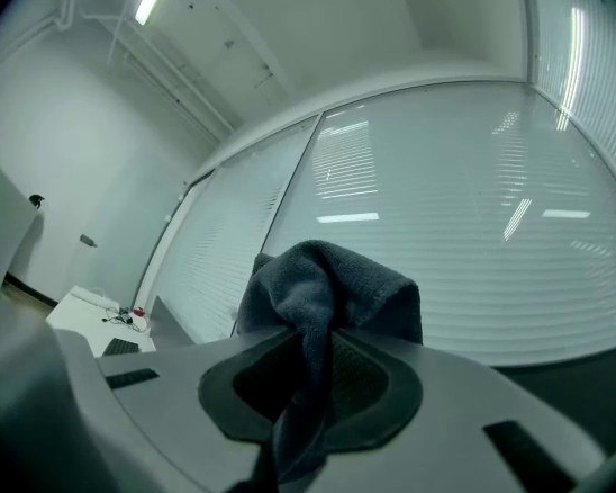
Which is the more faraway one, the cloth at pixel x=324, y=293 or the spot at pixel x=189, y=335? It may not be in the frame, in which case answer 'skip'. For the cloth at pixel x=324, y=293 versus the spot at pixel x=189, y=335, the deeper object is the spot at pixel x=189, y=335.
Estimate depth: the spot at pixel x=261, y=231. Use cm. The distance between the lens and the spot at pixel x=261, y=231 is 66.1 centimeters.
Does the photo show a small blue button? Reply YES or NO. NO.
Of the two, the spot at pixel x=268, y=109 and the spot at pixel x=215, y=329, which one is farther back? Between the spot at pixel x=268, y=109 and the spot at pixel x=215, y=329, the more distant from the lens is the spot at pixel x=268, y=109.
